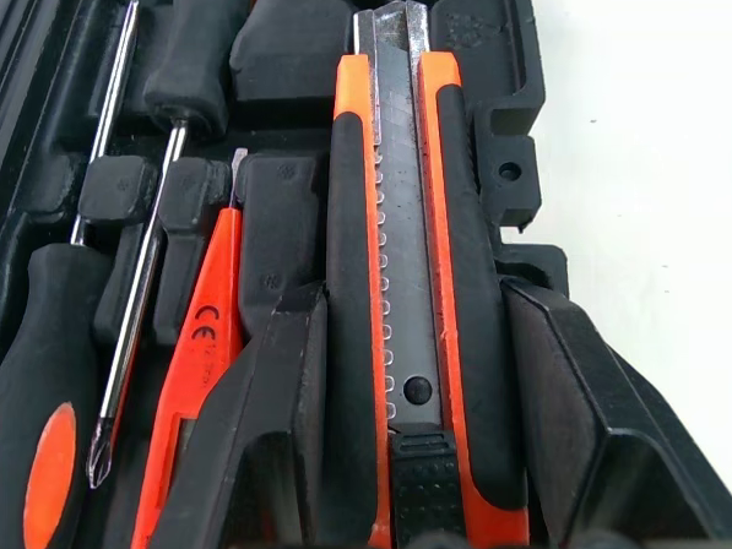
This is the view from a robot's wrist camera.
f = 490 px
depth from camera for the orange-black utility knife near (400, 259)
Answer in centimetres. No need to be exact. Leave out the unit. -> 10
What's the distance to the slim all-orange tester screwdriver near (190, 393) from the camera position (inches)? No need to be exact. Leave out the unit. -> 4
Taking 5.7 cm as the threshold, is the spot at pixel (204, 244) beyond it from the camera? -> yes
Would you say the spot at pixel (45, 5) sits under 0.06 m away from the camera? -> no
